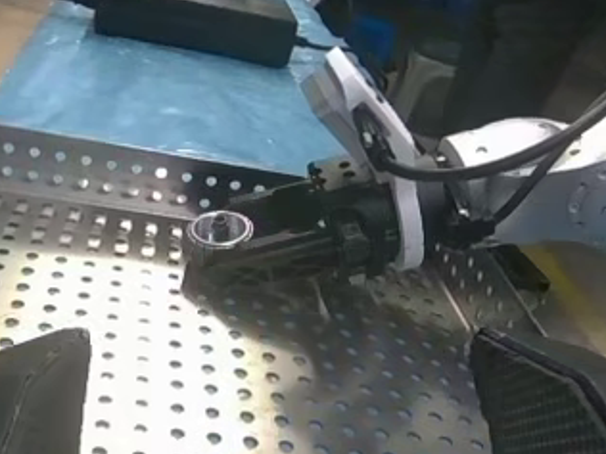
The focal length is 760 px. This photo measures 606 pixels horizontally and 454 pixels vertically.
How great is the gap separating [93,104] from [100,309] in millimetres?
277

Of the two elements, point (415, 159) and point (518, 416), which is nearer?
point (518, 416)

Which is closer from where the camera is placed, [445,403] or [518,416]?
[518,416]

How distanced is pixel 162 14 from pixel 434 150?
1.526ft

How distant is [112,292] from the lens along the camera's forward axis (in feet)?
1.17

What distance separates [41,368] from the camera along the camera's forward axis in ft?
0.27

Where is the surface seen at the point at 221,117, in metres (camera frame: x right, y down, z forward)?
(-0.067, -0.087, 0.612)

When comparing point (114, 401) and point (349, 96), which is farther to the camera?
point (349, 96)

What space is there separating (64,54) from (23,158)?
282mm

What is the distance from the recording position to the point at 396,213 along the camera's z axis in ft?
1.21

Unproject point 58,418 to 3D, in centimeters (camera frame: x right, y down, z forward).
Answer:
(-2.9, 2.3, 8.5)

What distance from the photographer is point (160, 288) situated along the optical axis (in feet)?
1.22

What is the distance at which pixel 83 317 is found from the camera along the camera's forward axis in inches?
13.07

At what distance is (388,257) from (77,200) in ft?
0.59

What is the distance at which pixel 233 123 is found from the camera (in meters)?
0.61

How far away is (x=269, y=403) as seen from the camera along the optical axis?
12.32 inches

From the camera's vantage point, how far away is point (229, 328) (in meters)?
0.35

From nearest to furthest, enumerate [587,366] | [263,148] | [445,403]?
[587,366], [445,403], [263,148]

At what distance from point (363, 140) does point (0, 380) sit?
0.29m

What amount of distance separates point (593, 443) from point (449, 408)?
0.897 feet

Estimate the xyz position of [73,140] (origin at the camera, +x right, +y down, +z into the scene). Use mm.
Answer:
(-130, -49, 419)

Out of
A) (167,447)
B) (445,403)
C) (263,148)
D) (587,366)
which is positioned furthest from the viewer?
(263,148)

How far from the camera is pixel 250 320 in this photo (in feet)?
1.20
